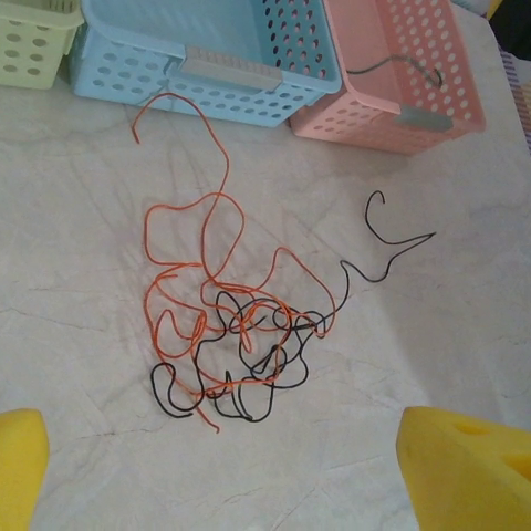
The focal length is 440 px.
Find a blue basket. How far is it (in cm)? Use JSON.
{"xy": [139, 35], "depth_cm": 26.5}
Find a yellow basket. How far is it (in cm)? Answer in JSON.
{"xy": [11, 43], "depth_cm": 26.1}
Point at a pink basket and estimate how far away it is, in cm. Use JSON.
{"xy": [387, 110], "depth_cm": 37.2}
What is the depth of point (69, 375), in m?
0.277
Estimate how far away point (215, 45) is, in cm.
40.5
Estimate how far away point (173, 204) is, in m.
0.345
